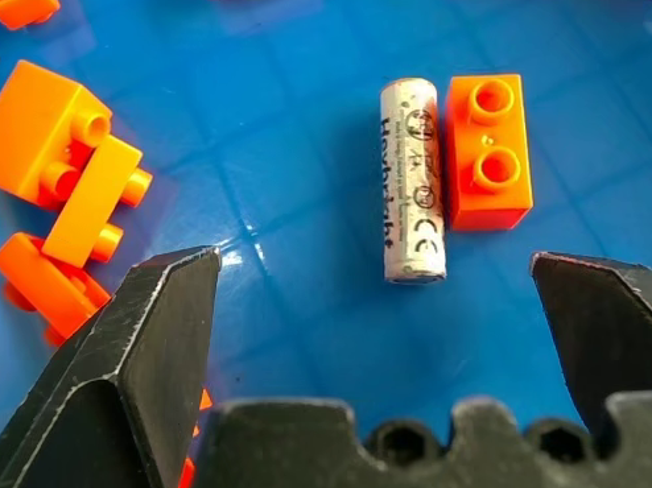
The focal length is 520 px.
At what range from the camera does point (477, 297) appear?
0.421 feet

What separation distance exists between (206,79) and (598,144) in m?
0.109

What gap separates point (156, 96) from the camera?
0.151 m

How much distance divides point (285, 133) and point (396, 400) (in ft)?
0.251

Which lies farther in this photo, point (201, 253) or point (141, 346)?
point (201, 253)

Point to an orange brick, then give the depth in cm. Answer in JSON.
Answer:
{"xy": [490, 151], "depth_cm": 11.6}

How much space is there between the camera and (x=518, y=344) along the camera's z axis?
12.5cm

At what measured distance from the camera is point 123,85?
0.153 meters

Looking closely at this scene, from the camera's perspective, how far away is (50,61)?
15.7cm

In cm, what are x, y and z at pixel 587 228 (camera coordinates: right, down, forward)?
(6.7, -0.4, 13.0)

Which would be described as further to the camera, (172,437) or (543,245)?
(543,245)

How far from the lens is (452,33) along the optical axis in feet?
0.482

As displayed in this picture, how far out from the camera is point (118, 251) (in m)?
0.140

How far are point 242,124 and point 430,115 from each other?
2.08 inches

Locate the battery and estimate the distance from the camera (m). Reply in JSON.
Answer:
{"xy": [409, 182], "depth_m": 0.120}

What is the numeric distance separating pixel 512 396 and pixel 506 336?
1.4 centimetres

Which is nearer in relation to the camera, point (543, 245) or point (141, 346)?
point (141, 346)

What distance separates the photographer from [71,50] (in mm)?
157

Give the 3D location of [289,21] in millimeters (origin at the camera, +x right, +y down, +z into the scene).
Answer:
(-11, -65, 153)
